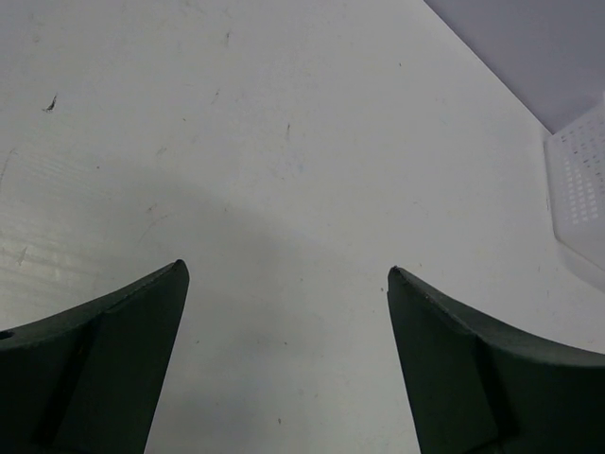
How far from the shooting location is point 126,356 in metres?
0.10

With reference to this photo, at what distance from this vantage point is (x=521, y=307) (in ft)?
1.55

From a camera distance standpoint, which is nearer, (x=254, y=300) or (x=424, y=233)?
(x=254, y=300)

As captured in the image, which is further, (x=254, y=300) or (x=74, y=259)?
(x=254, y=300)

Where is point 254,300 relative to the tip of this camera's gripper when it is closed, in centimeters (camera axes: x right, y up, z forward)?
(-2.6, -3.2, 10.9)

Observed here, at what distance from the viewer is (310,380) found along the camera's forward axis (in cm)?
27.0

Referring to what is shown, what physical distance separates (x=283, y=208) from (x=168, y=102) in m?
0.11

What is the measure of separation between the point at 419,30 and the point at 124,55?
38.5cm

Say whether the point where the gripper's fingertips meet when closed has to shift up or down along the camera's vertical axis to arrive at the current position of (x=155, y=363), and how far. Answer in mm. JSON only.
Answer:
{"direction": "down", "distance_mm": 26}

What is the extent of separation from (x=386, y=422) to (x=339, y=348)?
0.08 m

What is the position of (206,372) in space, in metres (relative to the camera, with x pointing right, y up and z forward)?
(-0.059, -0.088, 0.228)

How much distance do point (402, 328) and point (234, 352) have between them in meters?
0.15

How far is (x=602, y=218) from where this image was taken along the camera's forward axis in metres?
0.52

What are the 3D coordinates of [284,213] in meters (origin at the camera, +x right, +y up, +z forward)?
(-0.013, 0.013, 0.289)

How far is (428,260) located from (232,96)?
0.25 m

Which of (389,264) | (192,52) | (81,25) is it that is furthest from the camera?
(389,264)

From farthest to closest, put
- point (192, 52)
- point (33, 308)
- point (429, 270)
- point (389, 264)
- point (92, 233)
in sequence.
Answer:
point (429, 270)
point (389, 264)
point (192, 52)
point (92, 233)
point (33, 308)

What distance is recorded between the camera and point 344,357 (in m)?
0.29

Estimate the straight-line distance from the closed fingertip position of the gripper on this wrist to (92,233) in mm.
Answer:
128

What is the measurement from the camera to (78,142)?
21.5 centimetres

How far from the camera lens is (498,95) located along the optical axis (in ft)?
1.90

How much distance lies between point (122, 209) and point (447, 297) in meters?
0.19

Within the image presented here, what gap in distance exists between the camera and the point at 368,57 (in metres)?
0.40

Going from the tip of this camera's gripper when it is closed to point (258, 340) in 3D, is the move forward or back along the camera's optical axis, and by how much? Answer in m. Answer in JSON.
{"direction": "forward", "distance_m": 0.104}

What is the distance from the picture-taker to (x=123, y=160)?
227 mm

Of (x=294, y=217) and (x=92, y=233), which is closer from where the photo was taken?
(x=92, y=233)

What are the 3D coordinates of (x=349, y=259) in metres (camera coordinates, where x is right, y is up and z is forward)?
(0.041, -0.026, 0.318)
